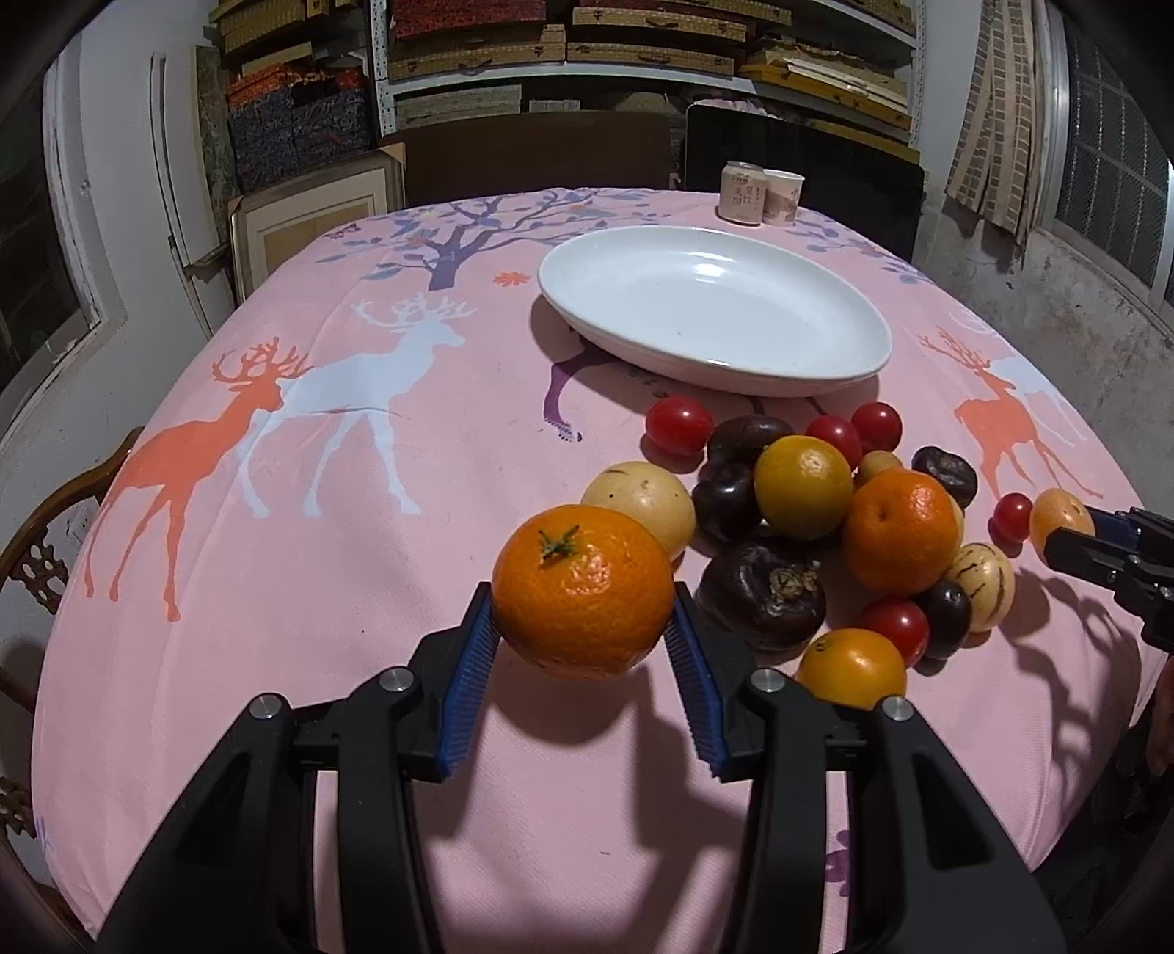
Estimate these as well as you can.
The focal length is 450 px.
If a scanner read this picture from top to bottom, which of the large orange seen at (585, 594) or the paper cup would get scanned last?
The large orange
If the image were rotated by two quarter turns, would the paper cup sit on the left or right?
Left
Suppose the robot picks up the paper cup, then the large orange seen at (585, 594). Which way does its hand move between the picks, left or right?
Left
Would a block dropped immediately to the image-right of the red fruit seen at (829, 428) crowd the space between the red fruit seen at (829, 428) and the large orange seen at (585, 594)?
No
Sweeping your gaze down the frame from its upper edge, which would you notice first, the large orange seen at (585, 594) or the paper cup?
The paper cup
